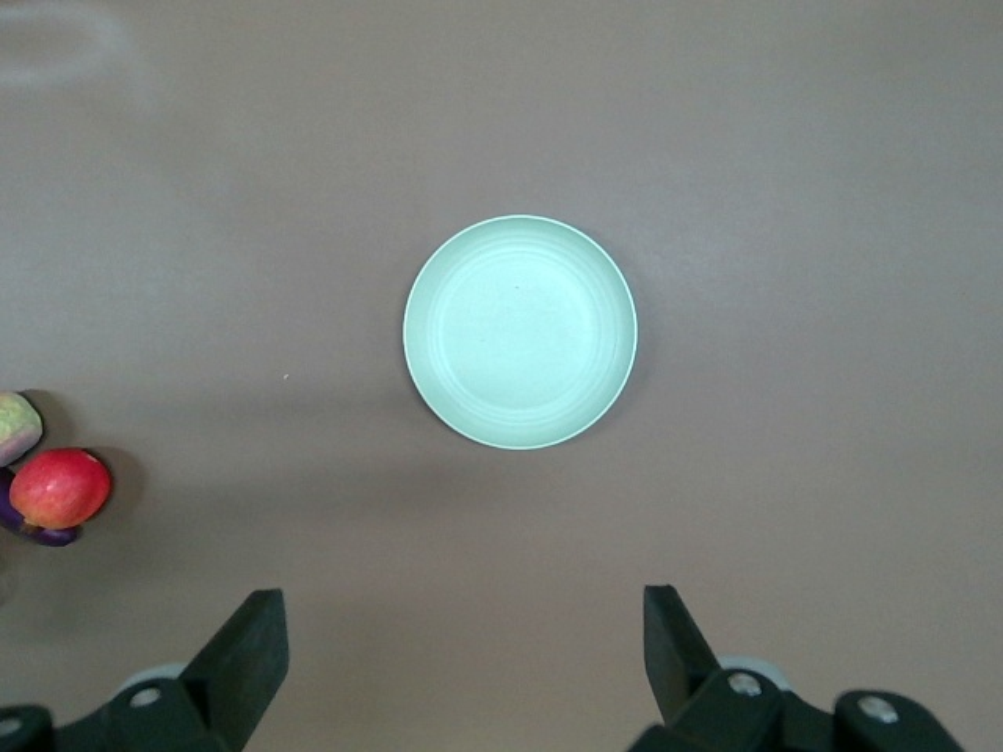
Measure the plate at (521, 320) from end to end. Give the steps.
Real size ≈ 22.6 cm
Opposite edges: (437, 415), (602, 250)
Size in pixels = √((602 − 437)² + (415 − 250)²) = 233 px
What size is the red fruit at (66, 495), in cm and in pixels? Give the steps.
Real size ≈ 7.7 cm
Opposite edges: (30, 459), (88, 517)
Size in pixels = √((88 − 30)² + (517 − 459)²) = 82 px
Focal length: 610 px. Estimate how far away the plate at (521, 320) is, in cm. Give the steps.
Distance = focal length × real size / size in pixels = 610 × 22.6 / 233 = 59.2 cm
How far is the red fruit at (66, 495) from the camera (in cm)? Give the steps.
Distance = focal length × real size / size in pixels = 610 × 7.7 / 82 = 57.3 cm
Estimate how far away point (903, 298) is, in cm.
58.6
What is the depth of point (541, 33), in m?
0.575
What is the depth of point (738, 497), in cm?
61.2
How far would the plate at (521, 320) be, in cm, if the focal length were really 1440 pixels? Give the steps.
Distance = focal length × real size / size in pixels = 1440 × 22.6 / 233 = 139.7 cm
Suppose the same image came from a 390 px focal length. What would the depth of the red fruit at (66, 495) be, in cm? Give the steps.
Distance = focal length × real size / size in pixels = 390 × 7.7 / 82 = 36.6 cm
